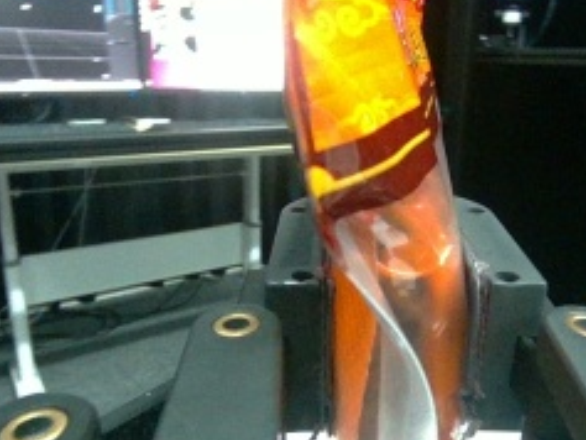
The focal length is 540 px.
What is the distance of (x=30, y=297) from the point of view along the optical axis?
1.634 m

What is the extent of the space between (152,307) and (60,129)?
3.183 feet

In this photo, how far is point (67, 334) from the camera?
191.8 centimetres

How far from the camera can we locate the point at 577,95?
4.122 ft

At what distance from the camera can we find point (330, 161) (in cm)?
7.0

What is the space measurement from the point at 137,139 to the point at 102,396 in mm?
871

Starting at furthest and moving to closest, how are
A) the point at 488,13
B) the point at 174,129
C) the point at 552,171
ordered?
the point at 488,13
the point at 552,171
the point at 174,129

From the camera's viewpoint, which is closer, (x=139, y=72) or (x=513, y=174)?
(x=513, y=174)

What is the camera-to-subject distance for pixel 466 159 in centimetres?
153.7

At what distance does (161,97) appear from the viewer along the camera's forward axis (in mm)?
1696

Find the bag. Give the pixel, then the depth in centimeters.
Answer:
[369,112], 6.8 centimeters

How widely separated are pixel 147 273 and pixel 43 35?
77.6 centimetres

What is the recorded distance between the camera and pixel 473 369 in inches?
2.92

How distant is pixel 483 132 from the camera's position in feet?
4.861

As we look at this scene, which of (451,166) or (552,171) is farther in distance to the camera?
(451,166)

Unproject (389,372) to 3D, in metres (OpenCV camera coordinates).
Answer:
(0.013, 0.021, 0.072)

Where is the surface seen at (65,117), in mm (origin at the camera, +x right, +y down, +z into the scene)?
(-634, -288, 1554)

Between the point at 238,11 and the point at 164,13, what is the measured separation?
231 mm
